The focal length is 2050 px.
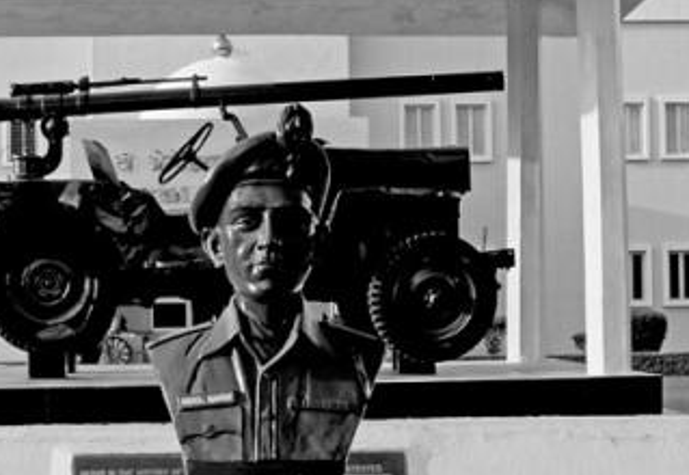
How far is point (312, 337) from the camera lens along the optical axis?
8600mm

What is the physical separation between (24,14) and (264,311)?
10.6 metres

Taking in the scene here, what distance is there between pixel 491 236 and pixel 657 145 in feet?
17.1

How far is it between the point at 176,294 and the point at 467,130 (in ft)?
101

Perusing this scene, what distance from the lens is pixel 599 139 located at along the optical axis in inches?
567

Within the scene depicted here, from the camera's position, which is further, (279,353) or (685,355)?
(685,355)

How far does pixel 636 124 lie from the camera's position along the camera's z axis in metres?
47.2

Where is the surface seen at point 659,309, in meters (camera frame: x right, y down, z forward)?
(7.13, 1.64, 46.66)

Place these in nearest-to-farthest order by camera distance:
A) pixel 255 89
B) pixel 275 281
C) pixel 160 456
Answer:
pixel 275 281 < pixel 160 456 < pixel 255 89

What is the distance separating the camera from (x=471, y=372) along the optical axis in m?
15.3

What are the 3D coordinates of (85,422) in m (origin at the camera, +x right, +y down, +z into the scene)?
(-1.72, 1.23, 13.49)

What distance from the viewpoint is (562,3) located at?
1808 cm

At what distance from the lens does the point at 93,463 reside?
1302cm

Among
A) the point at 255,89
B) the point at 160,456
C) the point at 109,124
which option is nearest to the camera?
the point at 160,456

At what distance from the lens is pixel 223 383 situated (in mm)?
8556

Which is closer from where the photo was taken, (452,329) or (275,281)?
(275,281)

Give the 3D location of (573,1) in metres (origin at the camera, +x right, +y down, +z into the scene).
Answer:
(1.99, -2.06, 17.96)

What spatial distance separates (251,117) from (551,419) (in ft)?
85.6

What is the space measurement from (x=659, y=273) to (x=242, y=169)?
3887 centimetres

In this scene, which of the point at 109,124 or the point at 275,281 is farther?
the point at 109,124

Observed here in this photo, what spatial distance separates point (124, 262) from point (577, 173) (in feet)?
102

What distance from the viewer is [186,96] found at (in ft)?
52.6

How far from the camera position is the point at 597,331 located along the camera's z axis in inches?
563
